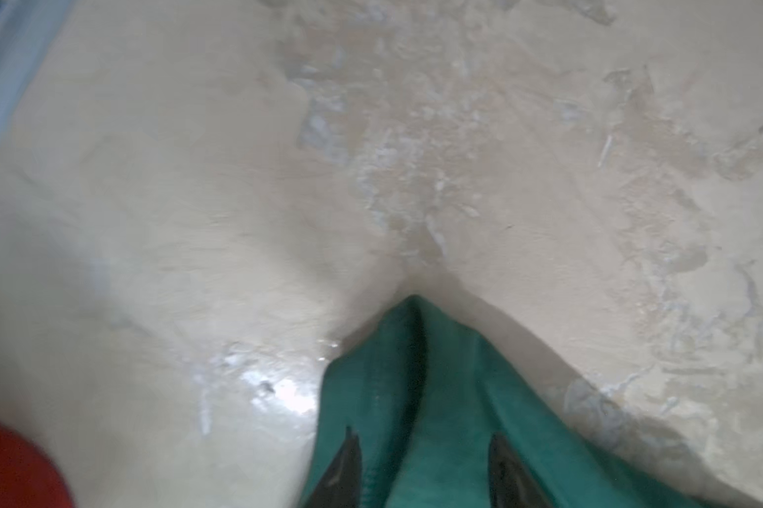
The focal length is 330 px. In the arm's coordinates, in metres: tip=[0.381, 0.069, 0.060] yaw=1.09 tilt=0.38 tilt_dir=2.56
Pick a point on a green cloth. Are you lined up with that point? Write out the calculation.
Green cloth: pixel (408, 385)
Spot straight below the gripper: (419, 389)
Error right in the picture: about -0.004 m
Error up in the picture: about 0.001 m
Picture right, in the arm's axes = (cos(yaw), sin(yaw)) = (cos(1.09), sin(1.09)) = (0.462, 0.887)
Picture up, in the arm's axes = (-sin(yaw), cos(yaw)) = (-0.887, 0.462)
Move = error right * picture right + error up * picture up = -0.004 * (0.462, 0.887) + 0.001 * (-0.887, 0.462) = (-0.003, -0.003) m
Target = tip + move = (0.381, 0.069) + (-0.003, -0.003) = (0.378, 0.066) m
Length of the move = sqrt((-0.003)^2 + (-0.003)^2) = 0.004 m
Lined up (within 0.02 m)? 0.004 < 0.02, so yes
